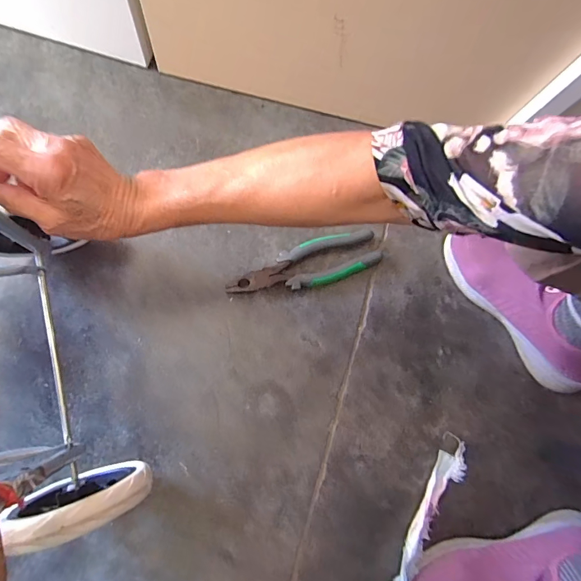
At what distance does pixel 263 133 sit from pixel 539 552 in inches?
23.43

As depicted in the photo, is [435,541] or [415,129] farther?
[435,541]

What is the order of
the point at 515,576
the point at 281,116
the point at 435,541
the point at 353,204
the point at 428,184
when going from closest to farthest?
1. the point at 428,184
2. the point at 353,204
3. the point at 515,576
4. the point at 435,541
5. the point at 281,116

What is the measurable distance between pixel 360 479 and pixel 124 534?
29.2 centimetres

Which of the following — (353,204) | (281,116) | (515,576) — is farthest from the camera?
(281,116)

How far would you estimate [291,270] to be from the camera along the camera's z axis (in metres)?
0.51

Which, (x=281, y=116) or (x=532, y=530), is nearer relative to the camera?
(x=532, y=530)

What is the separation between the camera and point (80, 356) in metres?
0.45

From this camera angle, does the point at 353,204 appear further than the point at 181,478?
No

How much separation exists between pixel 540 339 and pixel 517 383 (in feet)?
0.24

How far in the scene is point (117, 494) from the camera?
318 millimetres

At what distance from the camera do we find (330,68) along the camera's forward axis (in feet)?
1.52

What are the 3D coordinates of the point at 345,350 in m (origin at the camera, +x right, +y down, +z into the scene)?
(0.067, 0.078, 0.500)

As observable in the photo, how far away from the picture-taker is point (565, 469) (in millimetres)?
501

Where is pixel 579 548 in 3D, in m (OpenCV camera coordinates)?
(0.289, 0.264, 0.429)

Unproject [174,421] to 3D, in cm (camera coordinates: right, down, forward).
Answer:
(-14.9, 16.4, 45.2)

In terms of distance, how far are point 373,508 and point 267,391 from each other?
0.19 metres

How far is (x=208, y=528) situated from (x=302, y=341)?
0.25m

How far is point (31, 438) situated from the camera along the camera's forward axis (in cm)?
41.6

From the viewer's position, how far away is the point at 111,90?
0.52 metres

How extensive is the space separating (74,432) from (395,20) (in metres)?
0.59

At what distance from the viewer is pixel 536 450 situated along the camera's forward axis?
0.51m

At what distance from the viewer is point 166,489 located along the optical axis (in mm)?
435
